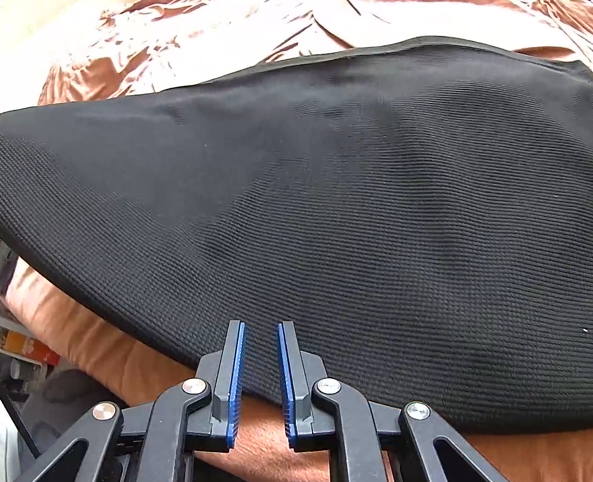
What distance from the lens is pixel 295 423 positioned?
0.238 ft

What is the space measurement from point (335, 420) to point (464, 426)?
0.273 ft

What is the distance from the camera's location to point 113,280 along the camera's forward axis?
0.13 meters

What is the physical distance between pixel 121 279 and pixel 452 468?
16.0 cm

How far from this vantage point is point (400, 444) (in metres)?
0.07

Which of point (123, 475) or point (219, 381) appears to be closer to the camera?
point (123, 475)

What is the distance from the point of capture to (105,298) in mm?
128

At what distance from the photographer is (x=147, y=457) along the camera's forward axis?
50 millimetres

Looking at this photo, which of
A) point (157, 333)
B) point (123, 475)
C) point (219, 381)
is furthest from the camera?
point (157, 333)

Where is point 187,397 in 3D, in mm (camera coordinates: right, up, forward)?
(-30, -45, 74)

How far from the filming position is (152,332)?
0.13 m

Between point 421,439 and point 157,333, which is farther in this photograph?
point 157,333

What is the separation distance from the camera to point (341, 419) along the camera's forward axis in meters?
0.07

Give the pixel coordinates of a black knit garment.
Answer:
(360, 219)

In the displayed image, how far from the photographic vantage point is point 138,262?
0.465 ft

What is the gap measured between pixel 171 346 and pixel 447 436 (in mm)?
121

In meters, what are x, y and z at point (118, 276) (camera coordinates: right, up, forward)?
(-0.091, -0.018, 0.134)
